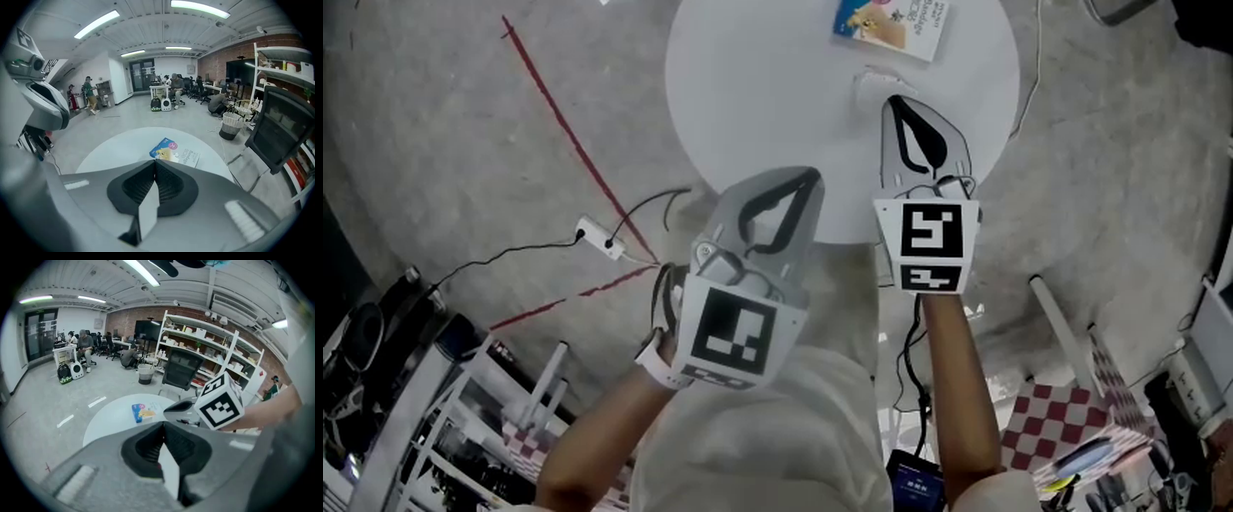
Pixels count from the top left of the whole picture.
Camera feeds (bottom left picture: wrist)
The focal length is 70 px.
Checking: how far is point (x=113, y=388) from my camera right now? I'd say 1.35 m.
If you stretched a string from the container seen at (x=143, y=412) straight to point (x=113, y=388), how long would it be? Approximately 1.33 m.
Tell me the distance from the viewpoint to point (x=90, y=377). I'd say 1.40 m.
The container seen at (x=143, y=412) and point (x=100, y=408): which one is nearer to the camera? It looks like the container seen at (x=143, y=412) is nearer.
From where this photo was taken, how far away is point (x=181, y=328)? It's roughly 2.01 m from the lens.
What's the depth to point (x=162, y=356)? It's roughly 2.18 m from the lens.
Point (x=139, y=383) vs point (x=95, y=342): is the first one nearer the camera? Yes.
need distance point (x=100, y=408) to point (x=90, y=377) That's roughly 1.06 m.
